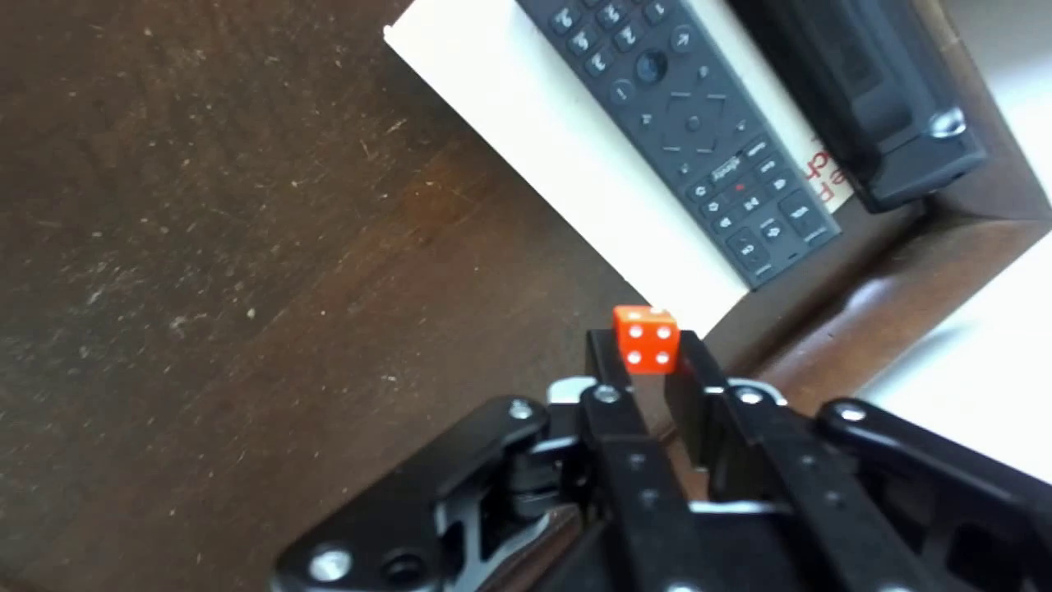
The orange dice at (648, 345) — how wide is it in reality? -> 1.6 centimetres
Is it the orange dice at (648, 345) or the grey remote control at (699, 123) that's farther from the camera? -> the grey remote control
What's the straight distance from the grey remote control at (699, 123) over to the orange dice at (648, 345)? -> 10.9 centimetres
